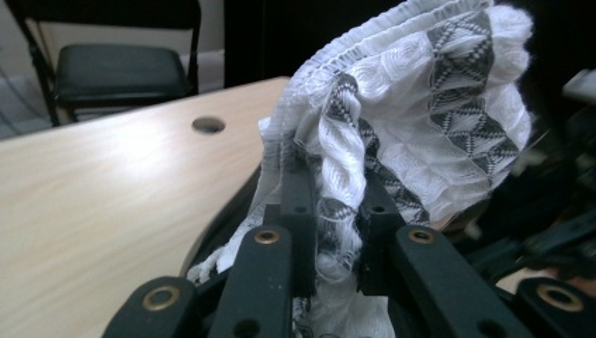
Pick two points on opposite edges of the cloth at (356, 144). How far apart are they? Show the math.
Actual size ≈ 7.1 cm
Edge pixels: (283, 93), (455, 213)
Apparent size = √((455 - 283)² + (213 - 93)²) = 210 px
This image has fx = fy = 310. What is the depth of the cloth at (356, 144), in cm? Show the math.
Distance from the camera = focal length × actual size / apparent size = 310 × 7.1 / 210 = 10.5 cm
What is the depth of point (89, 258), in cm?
27.2
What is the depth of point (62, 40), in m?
1.121
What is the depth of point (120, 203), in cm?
32.4
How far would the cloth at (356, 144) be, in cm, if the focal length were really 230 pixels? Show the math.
Distance from the camera = focal length × actual size / apparent size = 230 × 7.1 / 210 = 7.8 cm
